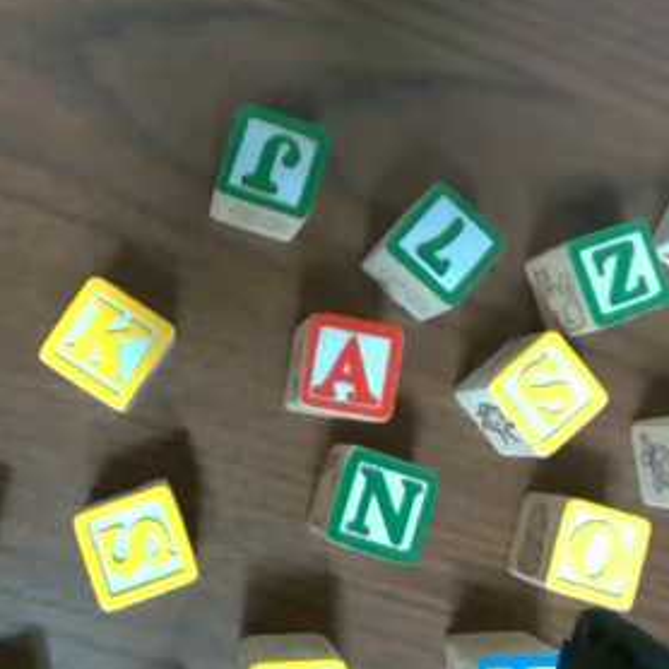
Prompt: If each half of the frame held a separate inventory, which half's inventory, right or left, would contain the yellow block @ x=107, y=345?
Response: left

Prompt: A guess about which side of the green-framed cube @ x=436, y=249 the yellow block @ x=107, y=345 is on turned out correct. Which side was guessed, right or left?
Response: left

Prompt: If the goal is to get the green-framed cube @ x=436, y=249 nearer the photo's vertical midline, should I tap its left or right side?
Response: right

